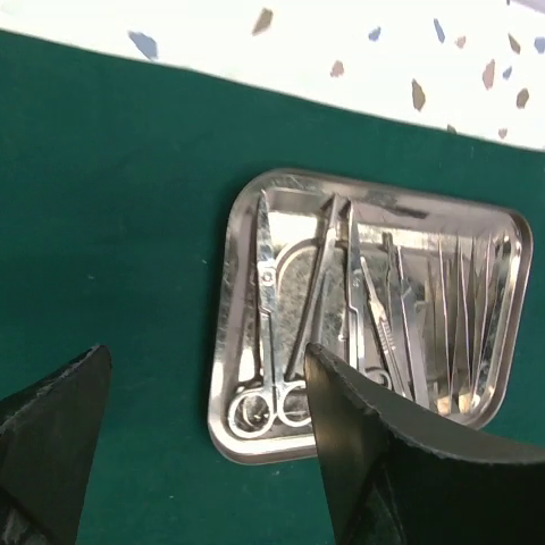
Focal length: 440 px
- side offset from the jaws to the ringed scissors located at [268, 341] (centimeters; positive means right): 2.9
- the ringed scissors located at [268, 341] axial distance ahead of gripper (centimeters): 5.9
